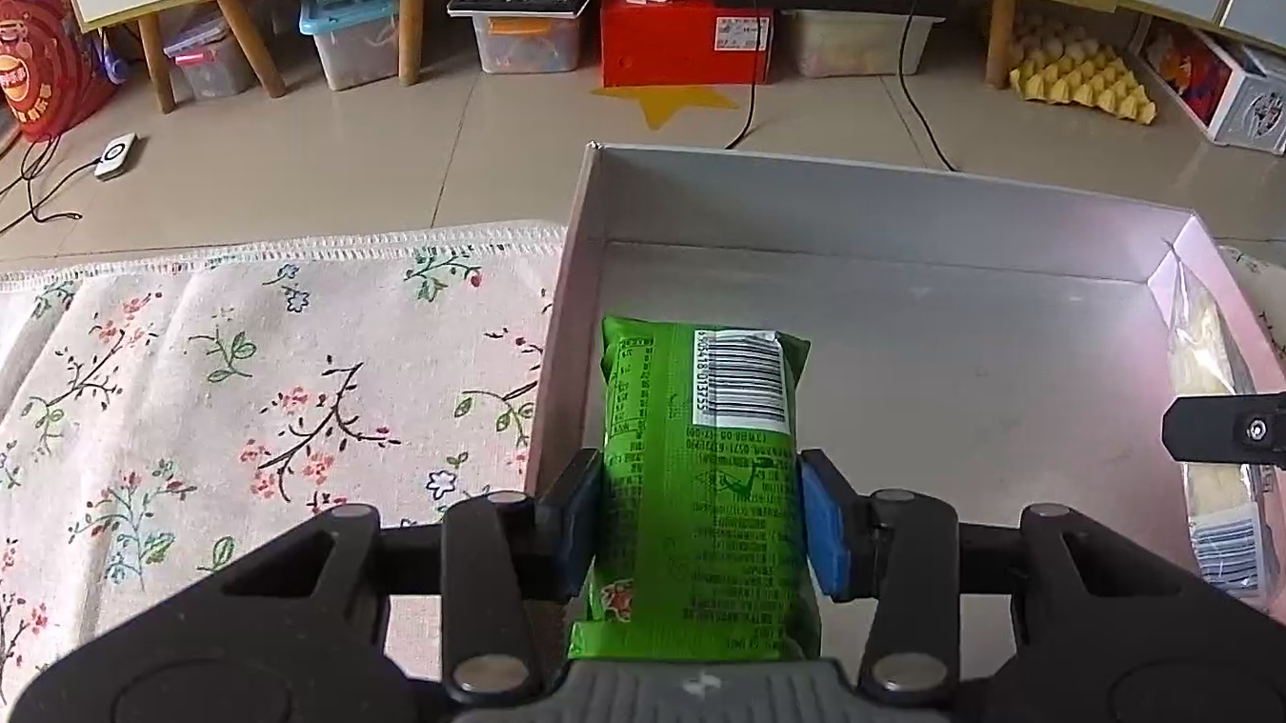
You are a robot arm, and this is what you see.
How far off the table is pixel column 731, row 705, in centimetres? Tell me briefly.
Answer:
It's 12.4 cm up.
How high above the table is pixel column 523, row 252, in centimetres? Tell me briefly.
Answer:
It's 0.0 cm up.
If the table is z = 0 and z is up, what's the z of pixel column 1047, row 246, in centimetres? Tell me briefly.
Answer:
It's 1.6 cm up.
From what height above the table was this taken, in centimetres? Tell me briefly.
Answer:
The camera is at 19.1 cm.
